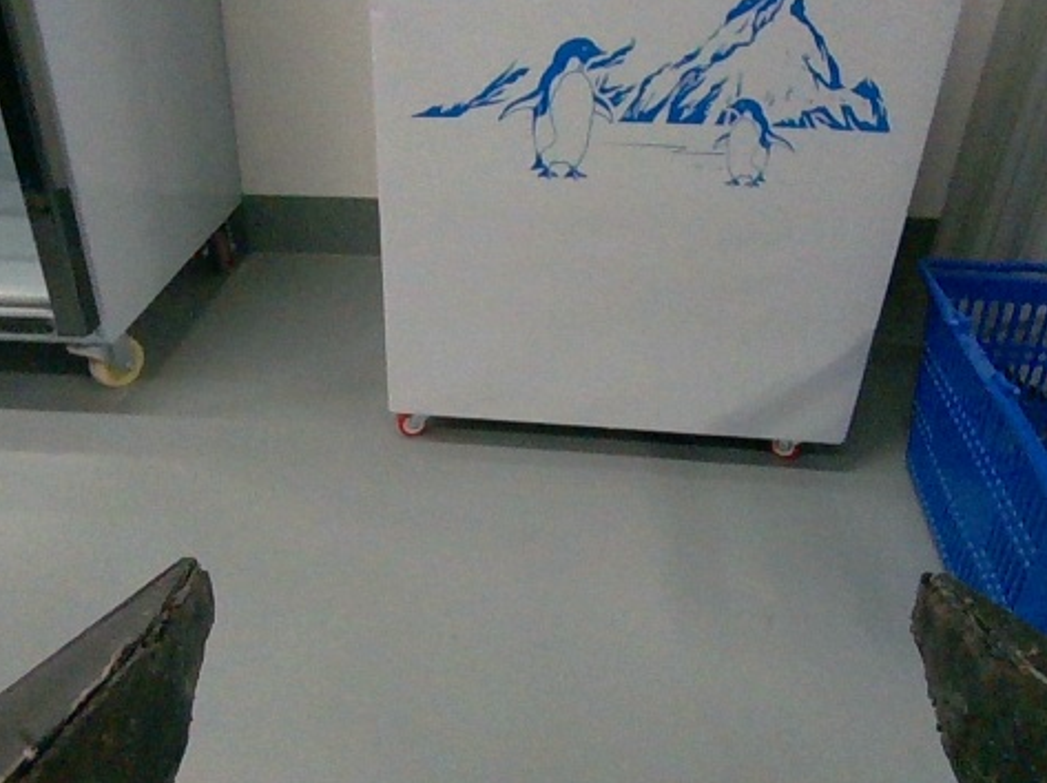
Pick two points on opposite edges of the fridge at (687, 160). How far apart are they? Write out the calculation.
Physical size ≈ 50.0 cm
Edges: (379, 160), (919, 160)
Size in the image = 919 − 379 = 540 px
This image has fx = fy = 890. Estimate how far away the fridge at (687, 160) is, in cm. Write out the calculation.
Distance = focal length × physical size ÷ size in the image = 890 × 50.0 ÷ 540 = 82.4 cm
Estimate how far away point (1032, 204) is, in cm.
110.0
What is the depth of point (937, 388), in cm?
80.7
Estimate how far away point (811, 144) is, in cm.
80.2
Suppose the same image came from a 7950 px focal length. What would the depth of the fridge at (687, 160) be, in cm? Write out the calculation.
Distance = focal length × physical size ÷ size in the image = 7950 × 50.0 ÷ 540 = 736.1 cm
